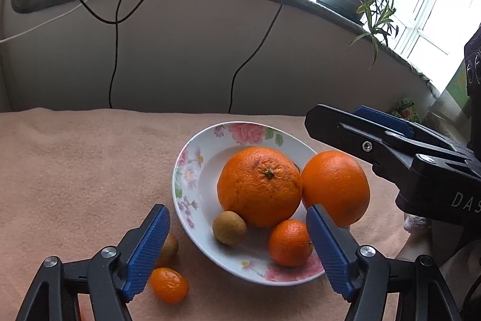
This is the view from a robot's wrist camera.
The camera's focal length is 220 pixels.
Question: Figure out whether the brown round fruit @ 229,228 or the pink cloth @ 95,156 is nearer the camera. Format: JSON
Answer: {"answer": "brown round fruit"}

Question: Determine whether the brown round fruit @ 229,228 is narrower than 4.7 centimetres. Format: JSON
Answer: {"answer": true}

